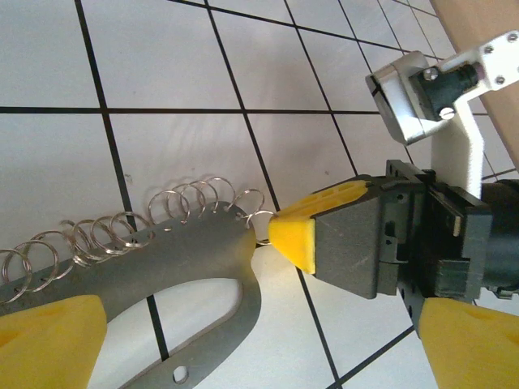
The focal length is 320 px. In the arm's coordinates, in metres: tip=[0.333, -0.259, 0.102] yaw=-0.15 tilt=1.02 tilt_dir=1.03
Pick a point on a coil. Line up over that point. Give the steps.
Coil: pixel (87, 249)
Where the gripper would land: (166, 328)
Offset right in the picture ~ -0.045 m
Offset up in the picture ~ 0.036 m
Picture right, in the arm's axes = (cos(yaw), sin(yaw)) = (cos(-0.15), sin(-0.15)) = (0.989, -0.149)
Picture up, in the arm's axes = (-sin(yaw), cos(yaw)) = (0.149, 0.989)
Move = offset right * picture right + offset up * picture up = -0.045 * (0.989, -0.149) + 0.036 * (0.149, 0.989) = (-0.039, 0.042) m
Goal = tip + move = (0.333, -0.259) + (-0.039, 0.042) = (0.294, -0.217) m
Distance to move = sqrt((-0.039)**2 + 0.042**2) = 0.057 m
Lined up to begin with (within 0.02 m)? 0.057 >= 0.02, so no
